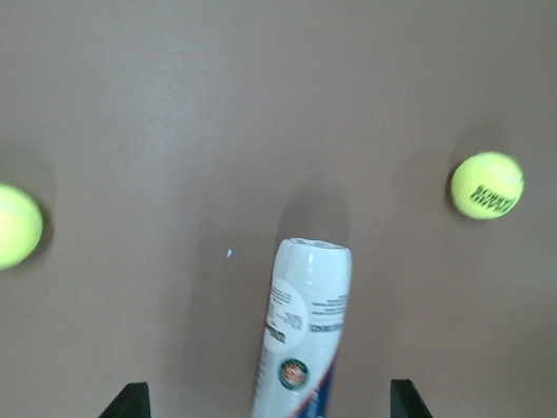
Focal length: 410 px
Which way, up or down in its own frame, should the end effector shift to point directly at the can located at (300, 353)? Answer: down
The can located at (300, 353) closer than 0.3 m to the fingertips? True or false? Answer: true
